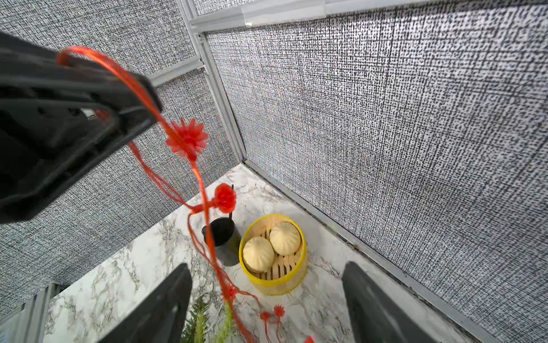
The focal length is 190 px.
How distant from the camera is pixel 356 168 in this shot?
37.7 centimetres

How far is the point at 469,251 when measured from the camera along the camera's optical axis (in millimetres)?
290

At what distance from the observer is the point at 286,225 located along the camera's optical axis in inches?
19.23

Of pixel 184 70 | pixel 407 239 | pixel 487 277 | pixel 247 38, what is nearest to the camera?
pixel 487 277

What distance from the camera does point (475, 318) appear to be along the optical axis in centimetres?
33.3

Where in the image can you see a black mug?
(223,240)

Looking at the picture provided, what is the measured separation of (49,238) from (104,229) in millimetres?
125

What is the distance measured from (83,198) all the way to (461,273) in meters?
0.934

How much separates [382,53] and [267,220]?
0.420 meters

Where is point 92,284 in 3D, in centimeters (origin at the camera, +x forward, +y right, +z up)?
(57.8, -52.7, -33.3)

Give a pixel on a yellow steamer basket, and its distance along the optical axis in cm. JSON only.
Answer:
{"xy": [273, 283], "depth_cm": 40.8}

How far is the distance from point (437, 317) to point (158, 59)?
0.874 m

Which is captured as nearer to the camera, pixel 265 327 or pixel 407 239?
pixel 407 239

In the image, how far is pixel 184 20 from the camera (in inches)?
22.42

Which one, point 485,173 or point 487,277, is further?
point 487,277

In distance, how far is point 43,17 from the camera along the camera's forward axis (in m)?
0.415

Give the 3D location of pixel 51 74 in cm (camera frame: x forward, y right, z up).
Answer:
(5.7, -6.4, 2.5)

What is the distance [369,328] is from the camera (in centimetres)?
7.6

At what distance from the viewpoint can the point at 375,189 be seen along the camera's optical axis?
0.371 m
